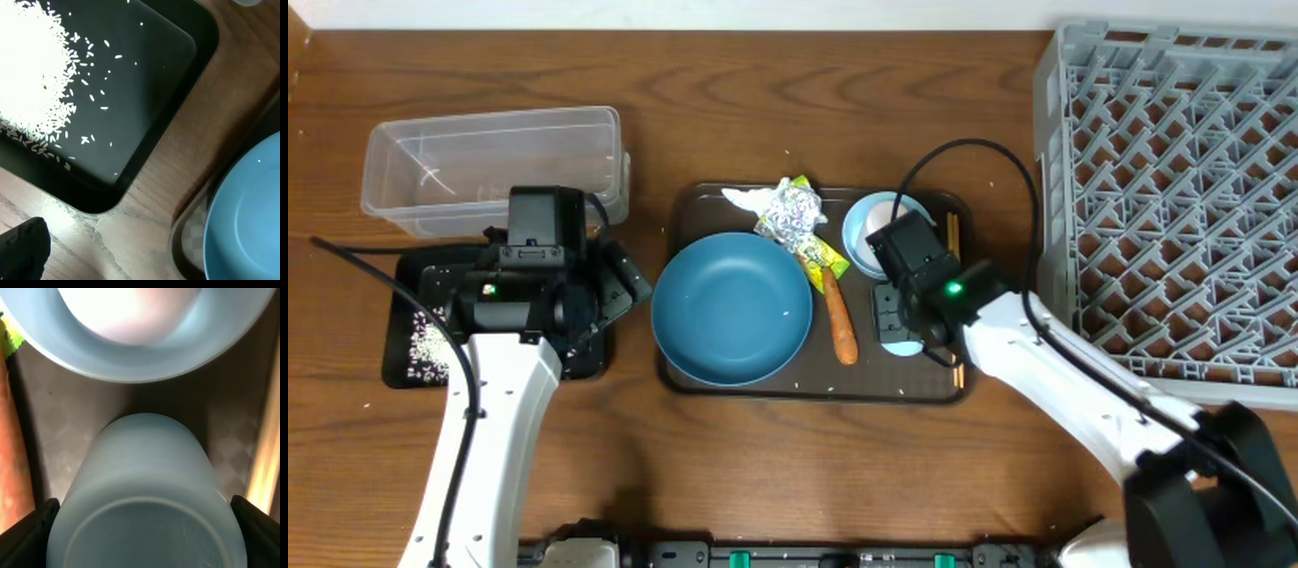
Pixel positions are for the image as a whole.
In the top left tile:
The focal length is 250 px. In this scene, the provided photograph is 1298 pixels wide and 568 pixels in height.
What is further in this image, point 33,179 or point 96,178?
point 96,178

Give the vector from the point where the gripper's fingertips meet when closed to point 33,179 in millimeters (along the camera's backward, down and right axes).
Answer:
(-115, -3, -93)

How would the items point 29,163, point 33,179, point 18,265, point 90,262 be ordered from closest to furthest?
point 18,265, point 33,179, point 29,163, point 90,262

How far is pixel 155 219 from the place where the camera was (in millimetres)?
245

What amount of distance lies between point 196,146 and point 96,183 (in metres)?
0.100

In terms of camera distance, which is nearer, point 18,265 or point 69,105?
point 18,265

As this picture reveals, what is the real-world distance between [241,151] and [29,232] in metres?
0.200

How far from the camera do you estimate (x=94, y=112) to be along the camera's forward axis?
9.22 inches

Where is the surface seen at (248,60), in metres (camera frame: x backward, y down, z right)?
(-0.229, -0.075, 0.103)

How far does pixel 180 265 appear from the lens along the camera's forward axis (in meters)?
0.246

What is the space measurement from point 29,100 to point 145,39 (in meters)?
0.115

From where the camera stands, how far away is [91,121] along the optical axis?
23.5cm

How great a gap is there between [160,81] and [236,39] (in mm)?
83

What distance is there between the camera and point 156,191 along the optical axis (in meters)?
0.243

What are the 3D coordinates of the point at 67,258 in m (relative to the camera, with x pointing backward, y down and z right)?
(-0.251, 0.115, -0.069)

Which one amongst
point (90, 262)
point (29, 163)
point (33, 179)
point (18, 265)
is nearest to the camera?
point (18, 265)

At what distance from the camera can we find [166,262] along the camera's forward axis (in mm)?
249

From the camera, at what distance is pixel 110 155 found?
0.778 feet

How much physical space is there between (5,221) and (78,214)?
68 mm

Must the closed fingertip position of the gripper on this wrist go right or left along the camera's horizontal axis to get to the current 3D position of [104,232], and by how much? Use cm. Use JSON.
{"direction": "left", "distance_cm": 4.3}

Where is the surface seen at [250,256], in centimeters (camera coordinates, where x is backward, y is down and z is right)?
(-24.3, 11.9, 11.1)

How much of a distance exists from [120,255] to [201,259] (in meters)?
0.081

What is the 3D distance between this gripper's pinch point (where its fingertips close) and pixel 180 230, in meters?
0.162

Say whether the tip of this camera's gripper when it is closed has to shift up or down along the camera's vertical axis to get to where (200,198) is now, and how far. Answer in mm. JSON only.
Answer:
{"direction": "down", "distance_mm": 23}

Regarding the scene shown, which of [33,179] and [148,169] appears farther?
[148,169]

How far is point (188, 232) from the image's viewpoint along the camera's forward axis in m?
0.244

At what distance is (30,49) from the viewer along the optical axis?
231 millimetres
